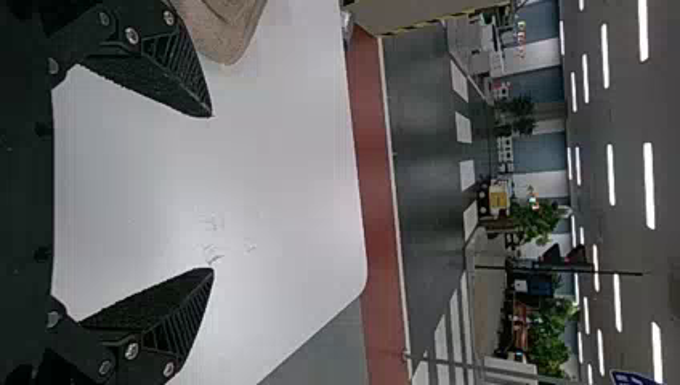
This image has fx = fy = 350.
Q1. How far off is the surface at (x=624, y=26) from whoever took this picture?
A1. 5648 millimetres

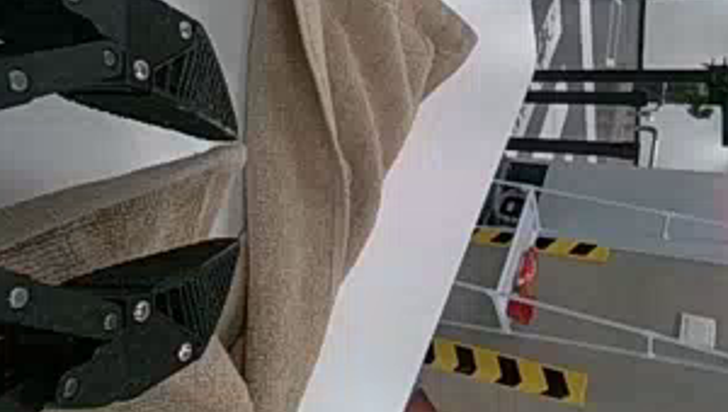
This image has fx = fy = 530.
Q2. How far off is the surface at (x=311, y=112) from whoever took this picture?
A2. 310 millimetres

